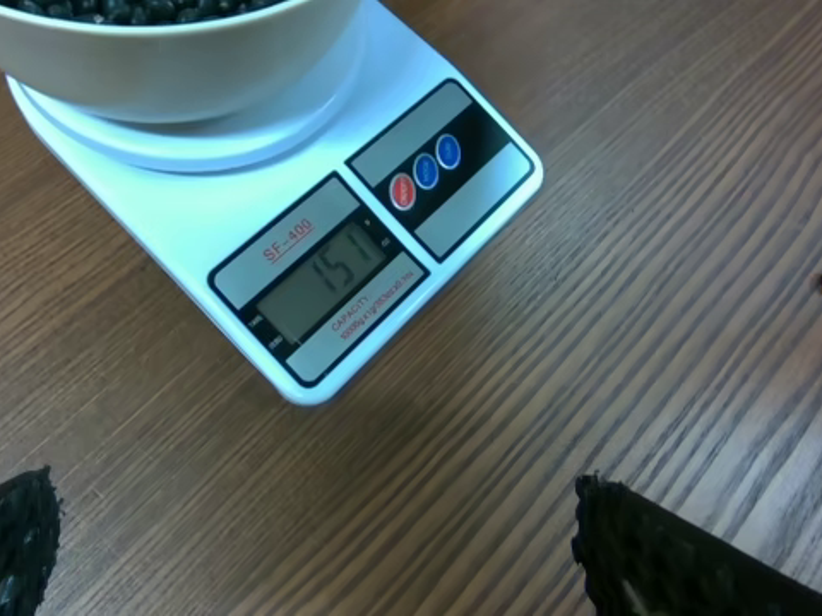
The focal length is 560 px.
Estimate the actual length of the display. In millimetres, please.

About 50mm.

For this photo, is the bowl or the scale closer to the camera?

Looks like the bowl.

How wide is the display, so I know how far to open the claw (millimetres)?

roughly 20mm

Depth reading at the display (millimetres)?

It's 210mm away.

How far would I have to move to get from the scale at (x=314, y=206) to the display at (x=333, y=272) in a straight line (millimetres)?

It's about 27mm.

